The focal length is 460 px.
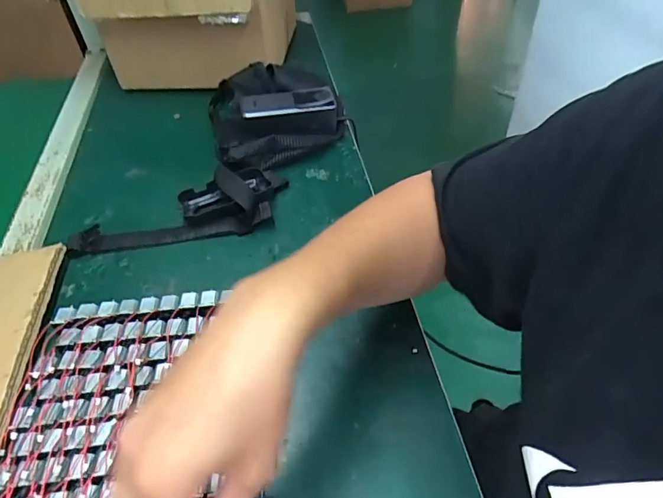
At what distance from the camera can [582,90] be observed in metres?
1.508

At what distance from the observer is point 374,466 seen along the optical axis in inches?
14.48

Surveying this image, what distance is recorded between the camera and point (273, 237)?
52.9cm

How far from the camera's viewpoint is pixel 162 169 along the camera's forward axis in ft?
2.198

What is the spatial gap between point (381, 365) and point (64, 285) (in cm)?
35.0

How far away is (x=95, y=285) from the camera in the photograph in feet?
1.645

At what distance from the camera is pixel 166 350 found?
0.424 meters

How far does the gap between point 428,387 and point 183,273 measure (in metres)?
0.287

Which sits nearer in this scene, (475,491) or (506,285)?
(506,285)

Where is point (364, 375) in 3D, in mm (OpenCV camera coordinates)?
(30, 115, 420)

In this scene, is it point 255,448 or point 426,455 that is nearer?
point 255,448

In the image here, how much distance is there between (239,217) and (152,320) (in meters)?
0.156

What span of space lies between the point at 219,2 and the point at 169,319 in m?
0.435

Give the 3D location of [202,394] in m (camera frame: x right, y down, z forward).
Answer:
(-0.064, 0.072, 0.231)

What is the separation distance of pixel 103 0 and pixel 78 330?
472mm

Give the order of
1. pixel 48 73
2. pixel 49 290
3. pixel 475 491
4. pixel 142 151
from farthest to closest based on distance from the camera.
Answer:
1. pixel 48 73
2. pixel 142 151
3. pixel 49 290
4. pixel 475 491

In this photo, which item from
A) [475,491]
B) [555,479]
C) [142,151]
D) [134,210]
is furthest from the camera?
[142,151]

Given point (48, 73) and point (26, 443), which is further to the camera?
point (48, 73)

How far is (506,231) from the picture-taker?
0.960ft

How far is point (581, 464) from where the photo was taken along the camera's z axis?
242 mm

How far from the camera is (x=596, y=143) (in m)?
0.240

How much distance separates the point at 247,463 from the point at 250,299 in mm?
86

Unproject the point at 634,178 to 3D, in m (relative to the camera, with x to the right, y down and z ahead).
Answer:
(0.141, -0.033, 0.215)
